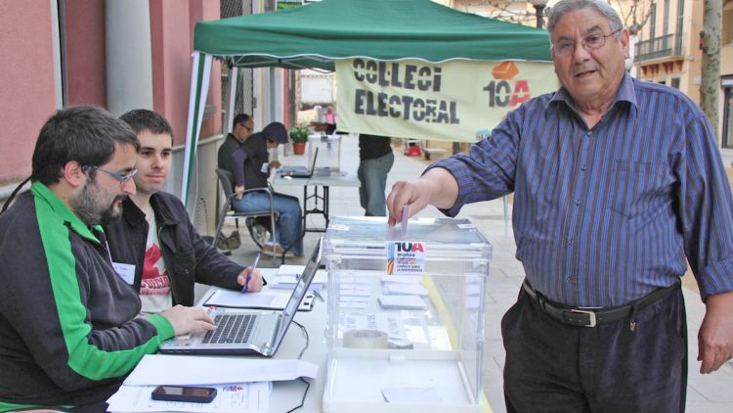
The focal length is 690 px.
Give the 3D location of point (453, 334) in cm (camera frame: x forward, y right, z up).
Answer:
(222, 28, -41)

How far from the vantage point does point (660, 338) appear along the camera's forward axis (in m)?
2.03

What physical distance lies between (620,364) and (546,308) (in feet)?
0.86

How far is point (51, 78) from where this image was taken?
3.57 meters

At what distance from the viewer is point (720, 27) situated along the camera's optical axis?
6.05 meters

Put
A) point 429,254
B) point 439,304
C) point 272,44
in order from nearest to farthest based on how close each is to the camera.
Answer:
point 429,254 → point 439,304 → point 272,44

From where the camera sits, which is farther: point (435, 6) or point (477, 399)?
point (435, 6)

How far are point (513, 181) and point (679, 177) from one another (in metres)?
0.53

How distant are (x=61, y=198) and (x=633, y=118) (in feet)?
5.66

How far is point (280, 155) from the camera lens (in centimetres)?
2023

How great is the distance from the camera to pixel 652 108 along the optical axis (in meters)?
2.06

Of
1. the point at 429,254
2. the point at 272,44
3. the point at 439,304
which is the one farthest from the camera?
the point at 272,44

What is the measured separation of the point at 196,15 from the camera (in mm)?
8094

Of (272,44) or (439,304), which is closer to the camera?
(439,304)

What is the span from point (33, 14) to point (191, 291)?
5.27 ft

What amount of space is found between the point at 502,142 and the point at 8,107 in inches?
87.1

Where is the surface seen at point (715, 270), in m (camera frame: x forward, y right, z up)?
(1.97, 0.99, -0.18)

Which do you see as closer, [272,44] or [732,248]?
[732,248]

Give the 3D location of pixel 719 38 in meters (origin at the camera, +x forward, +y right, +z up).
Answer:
(5.96, 3.04, 1.44)

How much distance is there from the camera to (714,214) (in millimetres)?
1949

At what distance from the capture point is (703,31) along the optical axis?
6.02 meters

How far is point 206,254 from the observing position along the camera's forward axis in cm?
305

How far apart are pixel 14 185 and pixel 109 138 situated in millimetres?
1318
